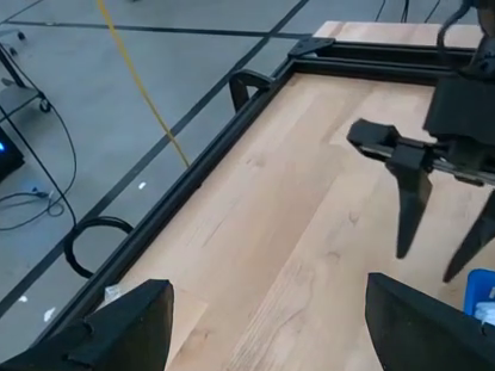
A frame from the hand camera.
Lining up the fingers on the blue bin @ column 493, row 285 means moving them 18.4 centimeters to the right and 8.9 centimeters down.
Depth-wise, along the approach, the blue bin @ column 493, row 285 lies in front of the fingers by 15.6 centimeters.
